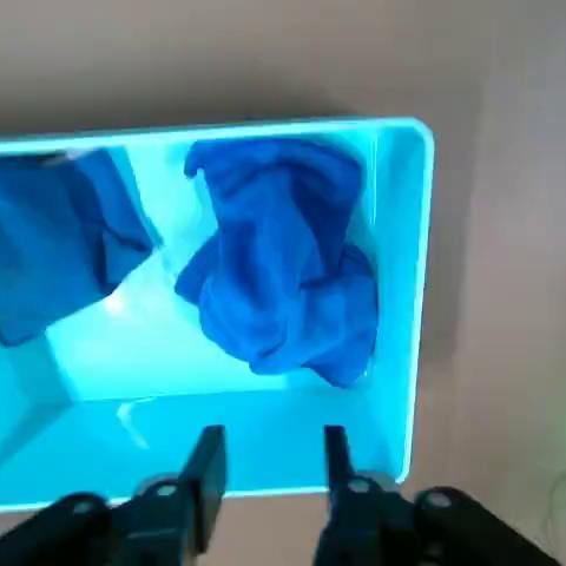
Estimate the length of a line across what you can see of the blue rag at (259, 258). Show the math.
True span ≈ 12.3 cm
Edge pixels: (197, 253), (370, 267)
Span in the image = √((370 - 197)² + (267 - 253)²) = 174 px
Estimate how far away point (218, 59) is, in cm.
28.7
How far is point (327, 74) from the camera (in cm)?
29.3
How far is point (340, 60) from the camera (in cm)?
28.9
